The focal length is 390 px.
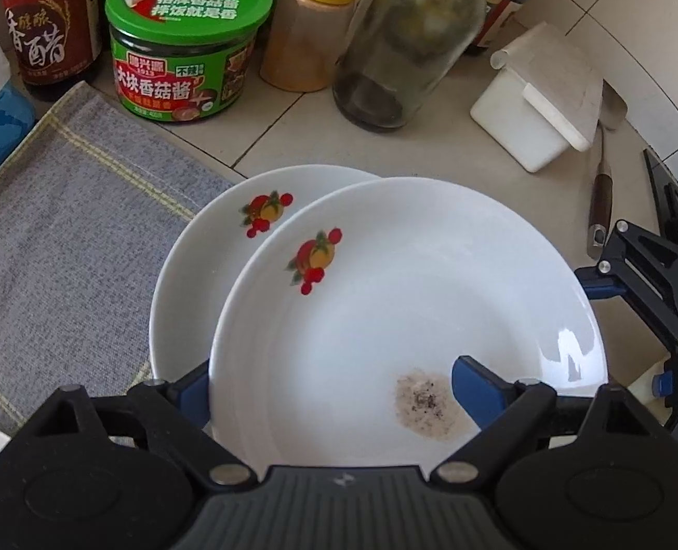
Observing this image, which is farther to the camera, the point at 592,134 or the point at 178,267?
the point at 592,134

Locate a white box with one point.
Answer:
[535,97]

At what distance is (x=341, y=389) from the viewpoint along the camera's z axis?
153 mm

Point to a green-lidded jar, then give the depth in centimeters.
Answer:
(182, 40), 15.8 centimeters

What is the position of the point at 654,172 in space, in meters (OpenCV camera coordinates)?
(0.543, -0.175, 0.483)

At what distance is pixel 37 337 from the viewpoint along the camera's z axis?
14.9 centimetres

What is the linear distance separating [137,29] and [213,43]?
0.139ft

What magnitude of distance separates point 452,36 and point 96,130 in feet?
0.748

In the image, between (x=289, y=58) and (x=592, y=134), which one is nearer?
(x=289, y=58)

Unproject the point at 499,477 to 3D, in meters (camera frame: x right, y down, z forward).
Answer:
(0.030, 0.038, 0.062)

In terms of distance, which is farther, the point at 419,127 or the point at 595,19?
the point at 595,19

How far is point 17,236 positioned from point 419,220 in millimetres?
214

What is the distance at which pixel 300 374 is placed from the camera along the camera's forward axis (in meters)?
0.147

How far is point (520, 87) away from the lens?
0.863ft

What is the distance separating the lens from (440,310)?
0.173 metres

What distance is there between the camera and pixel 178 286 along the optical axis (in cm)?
14.8

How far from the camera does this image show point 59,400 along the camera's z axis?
0.076 m

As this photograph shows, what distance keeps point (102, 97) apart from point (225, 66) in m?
0.100

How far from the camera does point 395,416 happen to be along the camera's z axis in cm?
15.3

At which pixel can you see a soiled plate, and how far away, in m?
(400,315), 0.168 m
